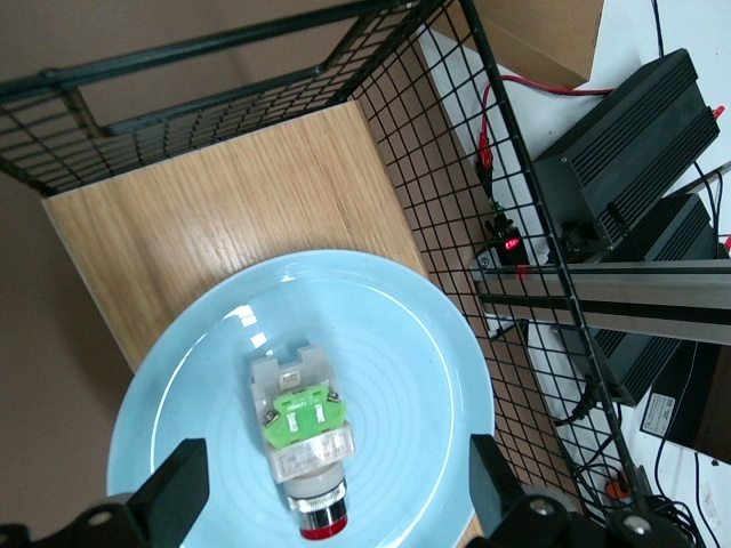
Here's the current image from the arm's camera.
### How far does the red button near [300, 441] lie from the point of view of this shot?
18.5 centimetres

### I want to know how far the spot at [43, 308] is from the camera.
31.2 centimetres

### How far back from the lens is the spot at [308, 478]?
18.9 centimetres

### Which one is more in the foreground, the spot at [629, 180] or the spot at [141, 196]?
the spot at [141, 196]

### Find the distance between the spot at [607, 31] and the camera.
54.3 centimetres

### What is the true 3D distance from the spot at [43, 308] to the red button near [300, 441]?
24.3 centimetres

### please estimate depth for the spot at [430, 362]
24.9 centimetres

